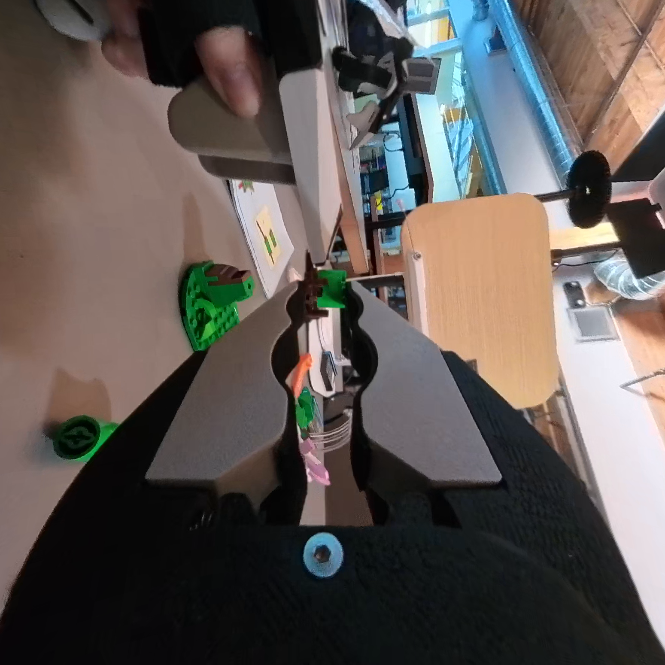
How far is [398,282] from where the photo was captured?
0.770 metres

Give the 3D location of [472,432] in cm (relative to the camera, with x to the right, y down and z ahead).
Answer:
(2.9, 2.1, 7.4)

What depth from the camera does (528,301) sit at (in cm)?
55.2

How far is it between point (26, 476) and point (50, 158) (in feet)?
0.393

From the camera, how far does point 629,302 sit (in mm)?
3685

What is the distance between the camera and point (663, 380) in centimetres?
338.9

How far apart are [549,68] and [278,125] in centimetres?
661.7

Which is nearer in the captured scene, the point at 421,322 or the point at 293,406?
the point at 293,406

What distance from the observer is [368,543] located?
0.053m

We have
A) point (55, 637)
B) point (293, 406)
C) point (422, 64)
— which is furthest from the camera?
point (422, 64)

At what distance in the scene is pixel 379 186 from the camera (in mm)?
4771

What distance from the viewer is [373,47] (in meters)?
1.239

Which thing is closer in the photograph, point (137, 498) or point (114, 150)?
point (137, 498)

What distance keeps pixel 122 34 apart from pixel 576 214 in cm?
243.8

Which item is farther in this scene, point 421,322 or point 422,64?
point 422,64

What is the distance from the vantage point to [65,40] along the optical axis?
14.2 centimetres

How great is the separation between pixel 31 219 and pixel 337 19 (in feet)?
2.746

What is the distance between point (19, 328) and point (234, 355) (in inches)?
3.40

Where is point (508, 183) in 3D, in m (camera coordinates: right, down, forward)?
(2.261, -1.937, 4.401)

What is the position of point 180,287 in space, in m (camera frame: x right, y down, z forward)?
(-0.094, -0.029, 0.210)

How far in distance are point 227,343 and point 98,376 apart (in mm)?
89

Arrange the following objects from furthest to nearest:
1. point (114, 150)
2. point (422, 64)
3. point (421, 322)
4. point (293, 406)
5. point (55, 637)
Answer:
1. point (422, 64)
2. point (421, 322)
3. point (114, 150)
4. point (293, 406)
5. point (55, 637)

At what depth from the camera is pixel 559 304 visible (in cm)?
387.2
